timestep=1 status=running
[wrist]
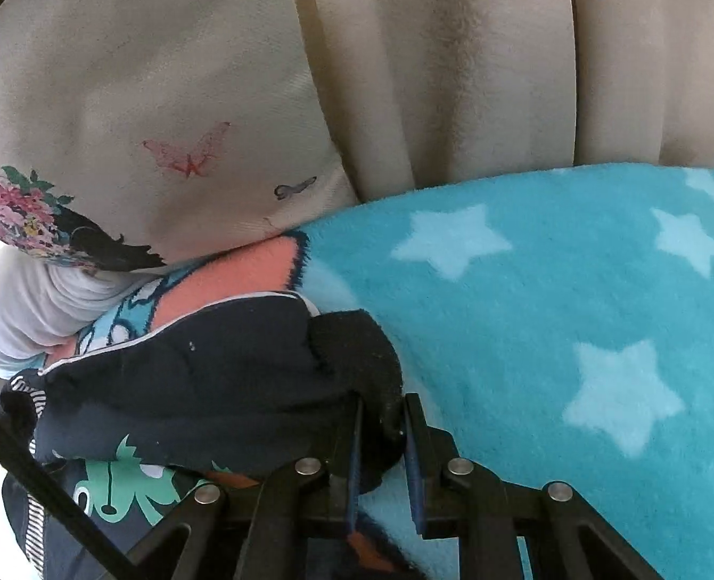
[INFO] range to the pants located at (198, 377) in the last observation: 14.6 cm
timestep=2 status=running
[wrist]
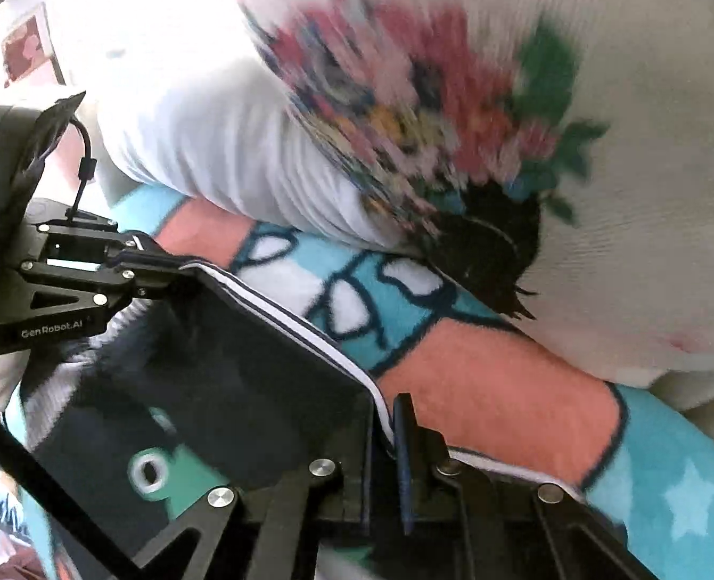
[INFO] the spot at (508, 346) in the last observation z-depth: 16.1 cm
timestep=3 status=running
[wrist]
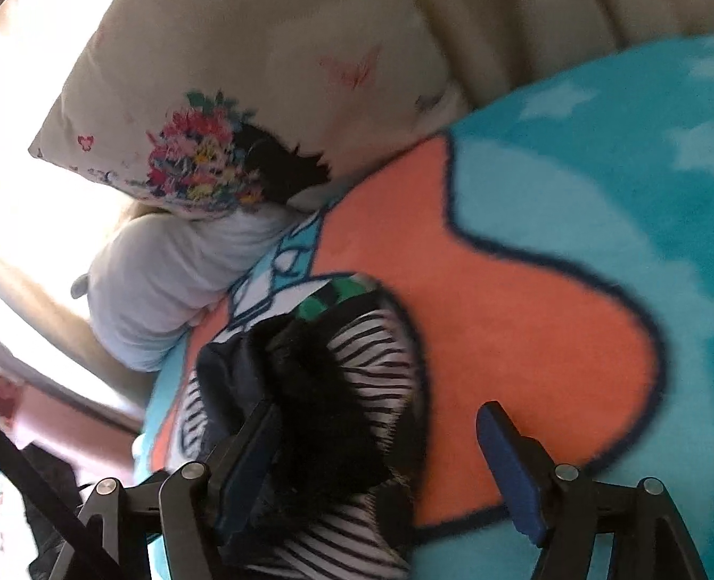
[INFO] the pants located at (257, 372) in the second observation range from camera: 16.3 cm
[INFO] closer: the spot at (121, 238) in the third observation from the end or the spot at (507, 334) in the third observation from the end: the spot at (507, 334) in the third observation from the end
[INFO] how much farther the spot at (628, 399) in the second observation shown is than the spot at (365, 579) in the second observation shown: 3.4 cm
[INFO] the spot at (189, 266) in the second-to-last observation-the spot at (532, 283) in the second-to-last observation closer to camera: the spot at (532, 283) in the second-to-last observation
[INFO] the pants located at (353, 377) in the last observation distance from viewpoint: 14.0 cm
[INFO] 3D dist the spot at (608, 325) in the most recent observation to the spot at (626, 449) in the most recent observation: 4.7 cm
